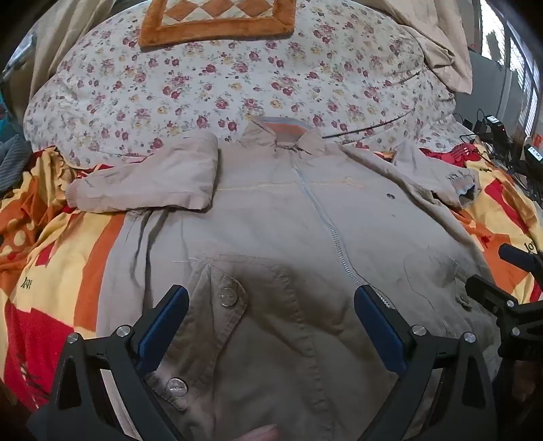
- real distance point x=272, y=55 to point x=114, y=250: 533 millimeters.
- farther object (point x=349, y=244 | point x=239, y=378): Point x=349, y=244.
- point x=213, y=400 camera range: 104 millimeters.
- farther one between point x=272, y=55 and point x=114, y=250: Point x=272, y=55.
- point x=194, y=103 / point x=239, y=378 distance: 493 millimeters.
